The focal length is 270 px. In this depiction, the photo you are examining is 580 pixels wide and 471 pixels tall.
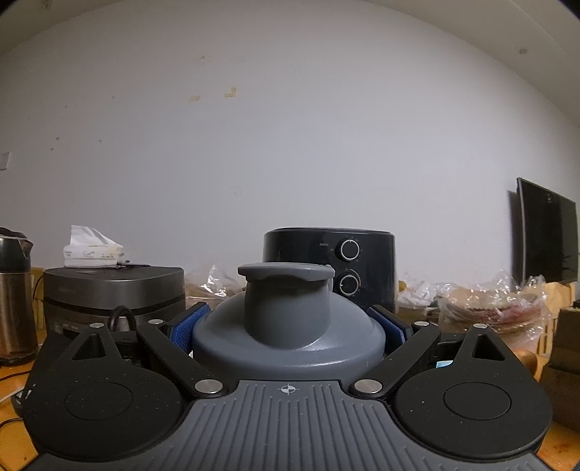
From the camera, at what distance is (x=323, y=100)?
0.912m

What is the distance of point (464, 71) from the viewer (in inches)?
40.86

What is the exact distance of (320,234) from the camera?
1.430 feet

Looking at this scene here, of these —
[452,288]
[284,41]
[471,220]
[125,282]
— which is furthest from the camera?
[471,220]

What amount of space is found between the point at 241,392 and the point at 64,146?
1223 mm

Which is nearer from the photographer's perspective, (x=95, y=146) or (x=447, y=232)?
(x=95, y=146)

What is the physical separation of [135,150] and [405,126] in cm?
104.5

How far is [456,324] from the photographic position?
1.471ft

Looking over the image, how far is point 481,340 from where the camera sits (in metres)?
0.077

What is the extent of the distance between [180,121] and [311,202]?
55.5 centimetres

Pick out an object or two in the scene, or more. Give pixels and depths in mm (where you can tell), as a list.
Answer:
- grey cooker (113, 294): 314 mm
- grey lid (287, 315): 84 mm
- kettle (13, 300)

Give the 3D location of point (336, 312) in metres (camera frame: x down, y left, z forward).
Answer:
(0.026, -0.019, 0.100)

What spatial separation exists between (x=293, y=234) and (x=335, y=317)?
351 mm

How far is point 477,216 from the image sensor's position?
99.6 cm

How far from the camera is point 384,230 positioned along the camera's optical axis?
0.925 metres

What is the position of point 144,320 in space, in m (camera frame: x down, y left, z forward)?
(0.113, 0.212, 0.350)

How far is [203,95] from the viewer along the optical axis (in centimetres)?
85.3

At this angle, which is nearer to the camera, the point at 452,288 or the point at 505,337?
the point at 505,337
